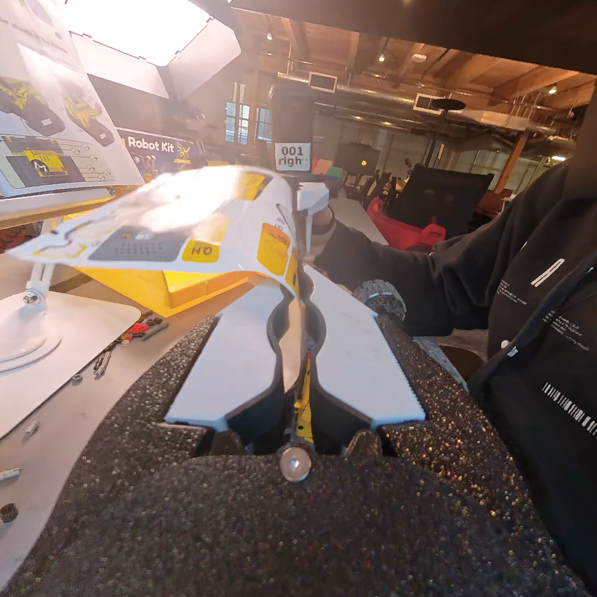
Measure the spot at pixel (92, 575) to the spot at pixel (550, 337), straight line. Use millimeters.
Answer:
about 343 mm
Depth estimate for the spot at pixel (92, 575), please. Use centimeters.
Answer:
about 4.1 cm
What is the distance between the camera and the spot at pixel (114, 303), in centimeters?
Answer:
about 39.2 cm
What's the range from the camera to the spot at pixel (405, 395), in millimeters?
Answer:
about 70 mm
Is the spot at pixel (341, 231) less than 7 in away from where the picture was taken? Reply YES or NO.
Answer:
NO
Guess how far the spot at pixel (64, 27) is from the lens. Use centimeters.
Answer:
about 30.4 cm
